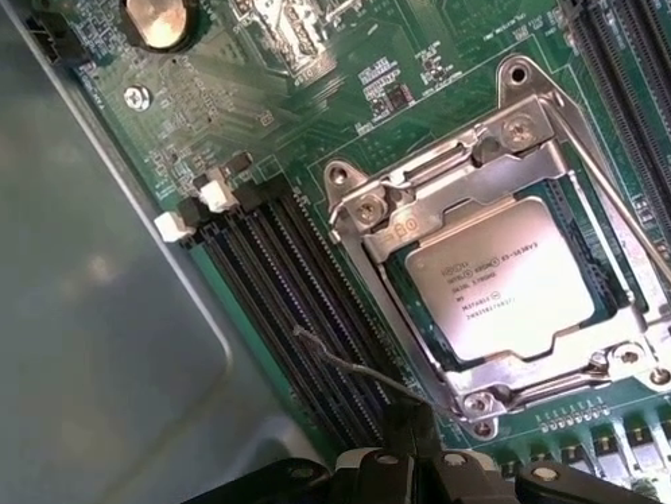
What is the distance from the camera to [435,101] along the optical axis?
5.60 inches

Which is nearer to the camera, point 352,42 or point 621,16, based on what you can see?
point 621,16

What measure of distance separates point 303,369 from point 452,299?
0.200 feet

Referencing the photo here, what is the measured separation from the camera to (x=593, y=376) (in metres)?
0.15

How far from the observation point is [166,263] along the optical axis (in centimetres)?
17.8

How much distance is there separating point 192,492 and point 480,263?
4.08 inches

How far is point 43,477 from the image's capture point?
0.12 metres

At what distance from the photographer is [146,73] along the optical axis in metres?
0.17

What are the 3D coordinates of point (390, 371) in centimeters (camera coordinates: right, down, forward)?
(1.8, 3.9, 17.3)

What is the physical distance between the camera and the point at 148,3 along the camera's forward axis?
0.15m

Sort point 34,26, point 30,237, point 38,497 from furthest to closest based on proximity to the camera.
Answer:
1. point 34,26
2. point 30,237
3. point 38,497

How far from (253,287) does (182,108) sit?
6.1cm

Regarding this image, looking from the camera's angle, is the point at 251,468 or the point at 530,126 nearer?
the point at 530,126

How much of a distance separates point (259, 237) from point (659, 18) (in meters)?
0.12

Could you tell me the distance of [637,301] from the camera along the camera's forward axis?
138 millimetres

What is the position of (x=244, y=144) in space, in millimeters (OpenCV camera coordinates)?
(-28, -33, 165)

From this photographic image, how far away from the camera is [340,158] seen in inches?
6.16

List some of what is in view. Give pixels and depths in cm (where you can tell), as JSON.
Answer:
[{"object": "cpu cover", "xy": [452, 166], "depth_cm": 14.0}, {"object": "thin wire locking lever", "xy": [367, 371]}]
